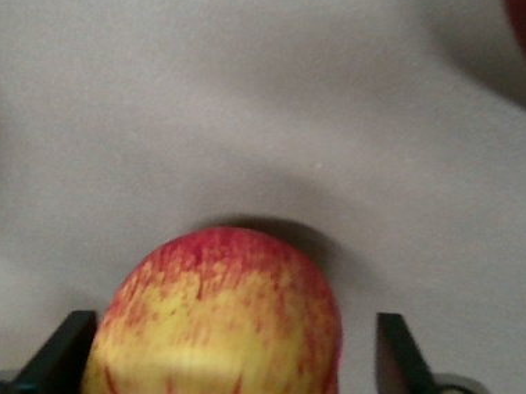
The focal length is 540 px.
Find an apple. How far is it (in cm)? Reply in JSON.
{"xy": [211, 375], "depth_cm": 11.4}
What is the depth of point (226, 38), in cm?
15.5
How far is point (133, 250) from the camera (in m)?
0.18
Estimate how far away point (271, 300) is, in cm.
12.9
